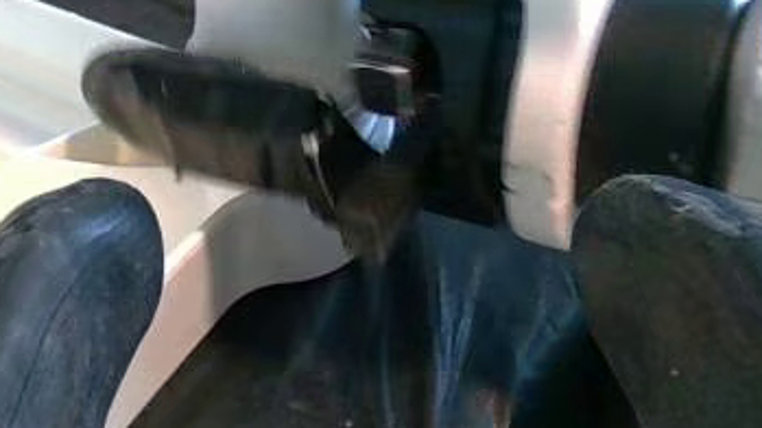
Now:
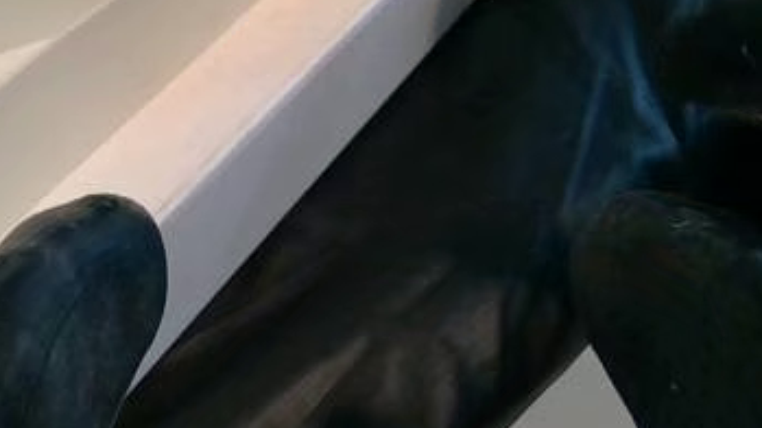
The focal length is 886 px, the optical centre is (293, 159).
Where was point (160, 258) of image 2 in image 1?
on the gripper
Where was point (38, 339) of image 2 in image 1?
on the gripper
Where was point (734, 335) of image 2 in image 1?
on the gripper
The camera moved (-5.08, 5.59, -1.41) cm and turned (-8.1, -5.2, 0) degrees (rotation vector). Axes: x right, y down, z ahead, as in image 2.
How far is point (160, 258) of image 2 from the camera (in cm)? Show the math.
In image 1: it moves with the camera, so can't triangulate
Estimated depth: about 10.1 cm
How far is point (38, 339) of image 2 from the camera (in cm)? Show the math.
In image 1: it moves with the camera, so can't triangulate
Estimated depth: about 7.1 cm
